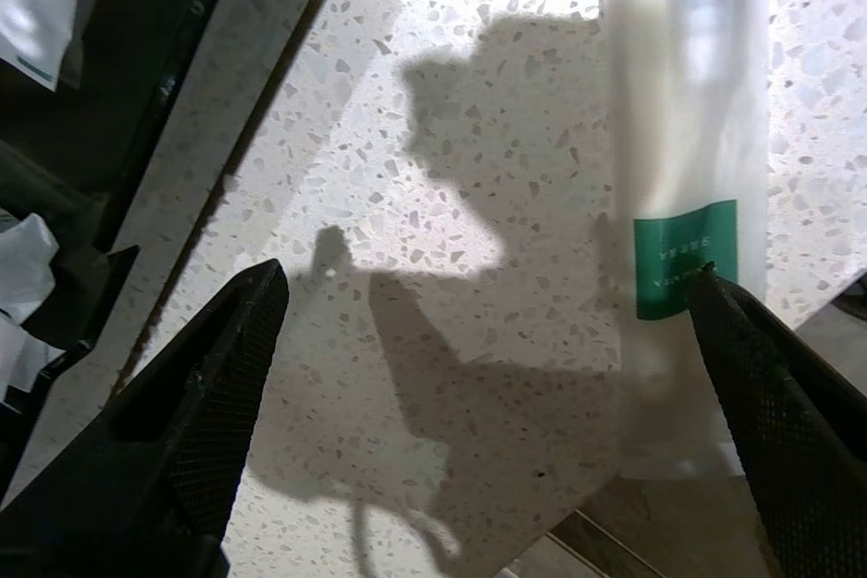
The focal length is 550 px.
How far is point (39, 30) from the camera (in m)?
0.141
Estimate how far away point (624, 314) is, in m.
0.156
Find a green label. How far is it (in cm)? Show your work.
Position in the image: (686, 240)
Opposite edges: (636, 262), (737, 258)
Apparent size = sqrt((737 - 636)^2 + (262 - 258)^2) = 101 px
True size ≈ 2.6 cm
Depth = focal length * true size / apparent size = 550 * 2.6 / 101 = 14.2 cm
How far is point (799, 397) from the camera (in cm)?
9.1
